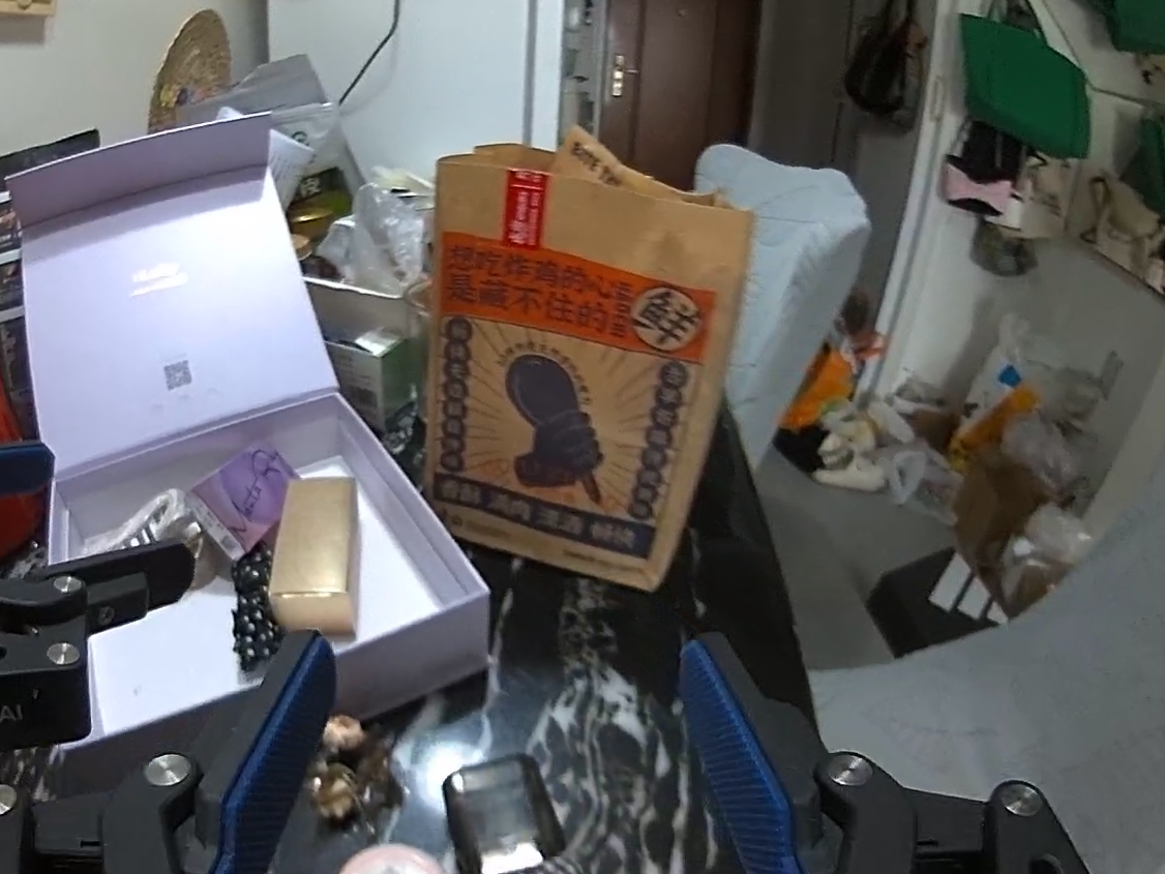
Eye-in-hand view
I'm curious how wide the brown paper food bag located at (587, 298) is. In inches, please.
6.0 inches
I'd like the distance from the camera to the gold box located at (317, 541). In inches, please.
13.7 inches
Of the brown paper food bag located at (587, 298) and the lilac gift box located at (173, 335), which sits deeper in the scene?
the lilac gift box
